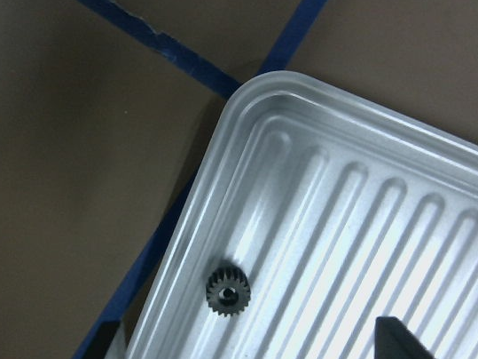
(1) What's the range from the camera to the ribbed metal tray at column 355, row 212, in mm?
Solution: 199 mm.
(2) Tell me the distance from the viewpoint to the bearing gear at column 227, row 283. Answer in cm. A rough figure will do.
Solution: 19 cm.
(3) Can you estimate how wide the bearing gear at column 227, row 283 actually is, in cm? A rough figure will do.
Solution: 2 cm.
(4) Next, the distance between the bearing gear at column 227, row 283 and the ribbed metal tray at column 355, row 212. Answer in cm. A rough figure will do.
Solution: 7 cm.
